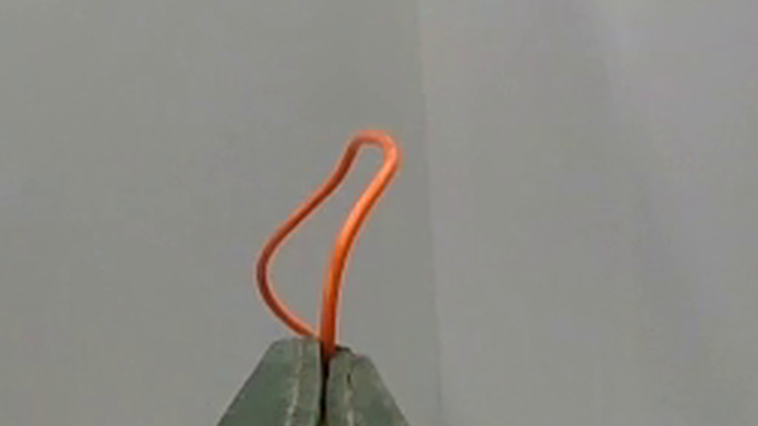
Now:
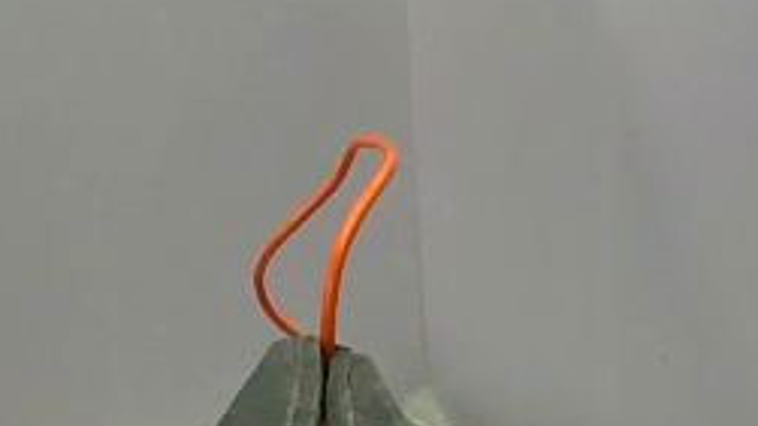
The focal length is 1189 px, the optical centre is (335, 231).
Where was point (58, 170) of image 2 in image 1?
[85, 262]
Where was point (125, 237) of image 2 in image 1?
[149, 327]
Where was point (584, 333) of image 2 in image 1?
[606, 425]
